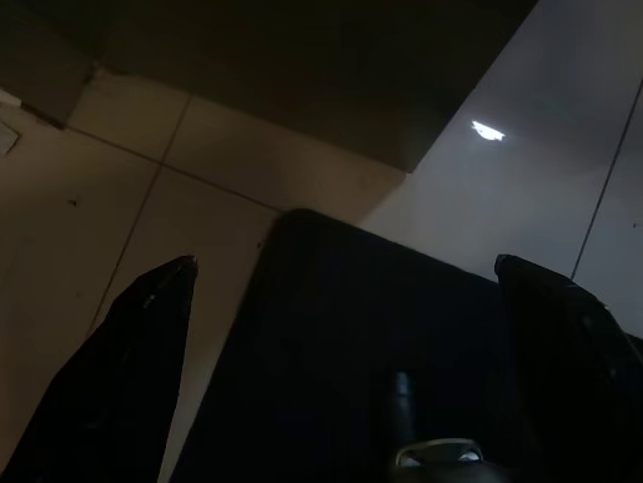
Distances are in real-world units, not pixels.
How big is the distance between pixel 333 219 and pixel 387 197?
0.082 m

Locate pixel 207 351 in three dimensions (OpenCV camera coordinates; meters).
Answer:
(-0.161, 0.156, 0.710)

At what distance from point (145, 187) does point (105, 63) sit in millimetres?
193

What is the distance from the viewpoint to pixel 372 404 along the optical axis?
0.684 metres

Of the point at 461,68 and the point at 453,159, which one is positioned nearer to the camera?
the point at 461,68

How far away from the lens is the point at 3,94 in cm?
63.8

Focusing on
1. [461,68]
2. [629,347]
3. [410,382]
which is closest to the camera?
[629,347]

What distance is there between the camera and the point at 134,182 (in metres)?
0.738

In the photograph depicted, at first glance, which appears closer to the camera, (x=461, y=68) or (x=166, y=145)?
(x=461, y=68)

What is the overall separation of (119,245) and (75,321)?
13.2 centimetres

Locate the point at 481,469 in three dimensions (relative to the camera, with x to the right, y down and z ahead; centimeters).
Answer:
(10.4, 14.9, 32.8)

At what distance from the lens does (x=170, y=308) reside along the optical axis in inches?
3.70

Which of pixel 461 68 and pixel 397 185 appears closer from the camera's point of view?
pixel 461 68

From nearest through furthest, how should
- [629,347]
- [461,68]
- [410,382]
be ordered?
[629,347]
[461,68]
[410,382]

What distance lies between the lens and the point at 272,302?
710 millimetres

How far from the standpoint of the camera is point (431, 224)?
0.706 m

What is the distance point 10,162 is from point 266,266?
432mm

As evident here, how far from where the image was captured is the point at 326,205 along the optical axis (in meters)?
0.715

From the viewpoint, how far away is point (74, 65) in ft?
2.295

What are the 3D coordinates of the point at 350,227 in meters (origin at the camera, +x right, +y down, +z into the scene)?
(0.040, -0.020, 0.710)

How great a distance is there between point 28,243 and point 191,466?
0.414 meters

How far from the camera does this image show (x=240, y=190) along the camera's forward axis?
726mm

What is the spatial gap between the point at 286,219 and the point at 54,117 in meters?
0.369
